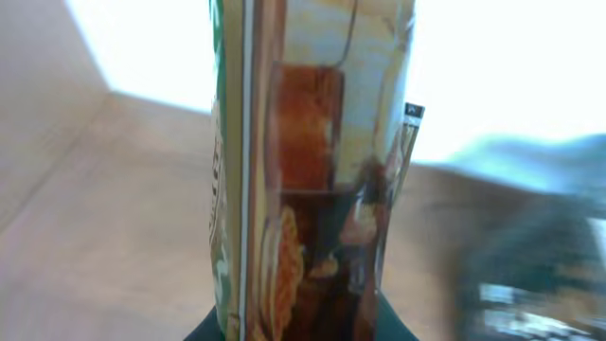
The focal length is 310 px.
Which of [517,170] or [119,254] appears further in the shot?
[517,170]

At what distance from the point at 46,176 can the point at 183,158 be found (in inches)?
7.95

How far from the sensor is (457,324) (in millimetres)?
430

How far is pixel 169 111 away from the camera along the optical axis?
1.880 ft

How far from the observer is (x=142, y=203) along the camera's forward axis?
0.474 meters

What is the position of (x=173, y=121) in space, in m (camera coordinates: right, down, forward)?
(-0.241, -0.091, 0.562)

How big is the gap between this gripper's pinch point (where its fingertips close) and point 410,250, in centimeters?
44.1

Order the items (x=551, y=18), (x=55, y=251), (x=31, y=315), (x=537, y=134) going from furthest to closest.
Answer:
(x=537, y=134)
(x=55, y=251)
(x=31, y=315)
(x=551, y=18)

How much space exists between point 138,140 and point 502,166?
2.133 feet

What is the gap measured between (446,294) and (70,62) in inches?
26.23

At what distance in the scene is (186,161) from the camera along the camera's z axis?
52.2 centimetres

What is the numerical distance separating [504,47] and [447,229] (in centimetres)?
28.9

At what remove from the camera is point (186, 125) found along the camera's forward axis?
0.561 m

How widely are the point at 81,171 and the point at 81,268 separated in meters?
0.159

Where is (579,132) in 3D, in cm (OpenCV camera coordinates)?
(41.4, -5.9, 45.9)

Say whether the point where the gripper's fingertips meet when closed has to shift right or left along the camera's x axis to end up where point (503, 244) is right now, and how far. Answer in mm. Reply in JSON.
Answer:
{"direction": "right", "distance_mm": 253}

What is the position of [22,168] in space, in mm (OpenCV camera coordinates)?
(-397, -4, 427)

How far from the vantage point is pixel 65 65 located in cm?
45.2

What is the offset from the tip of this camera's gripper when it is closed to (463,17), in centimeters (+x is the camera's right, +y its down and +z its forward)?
(19.0, -21.7, 26.9)

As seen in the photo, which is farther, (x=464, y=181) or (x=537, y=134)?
(x=464, y=181)

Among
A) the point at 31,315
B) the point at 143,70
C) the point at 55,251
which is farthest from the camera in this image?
the point at 143,70

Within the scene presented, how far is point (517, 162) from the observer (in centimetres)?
54.1

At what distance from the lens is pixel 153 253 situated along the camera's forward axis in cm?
43.7

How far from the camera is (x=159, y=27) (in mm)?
473

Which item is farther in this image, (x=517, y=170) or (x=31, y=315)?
(x=517, y=170)

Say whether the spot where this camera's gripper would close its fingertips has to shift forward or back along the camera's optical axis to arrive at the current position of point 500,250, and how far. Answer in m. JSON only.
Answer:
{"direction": "forward", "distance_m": 0.290}

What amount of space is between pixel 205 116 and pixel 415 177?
406mm
